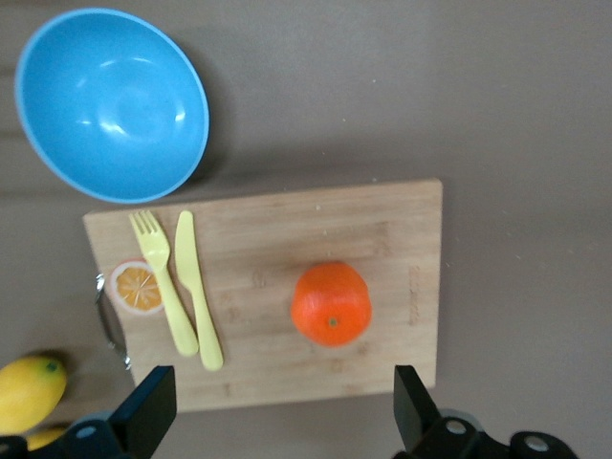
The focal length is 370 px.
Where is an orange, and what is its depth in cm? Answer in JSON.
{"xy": [330, 306], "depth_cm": 30.9}
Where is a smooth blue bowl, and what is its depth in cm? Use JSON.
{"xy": [111, 98], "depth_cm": 29.8}
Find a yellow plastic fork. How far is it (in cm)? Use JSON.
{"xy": [154, 244], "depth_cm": 33.9}
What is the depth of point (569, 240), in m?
0.376
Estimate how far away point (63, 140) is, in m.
0.285
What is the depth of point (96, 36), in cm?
26.7
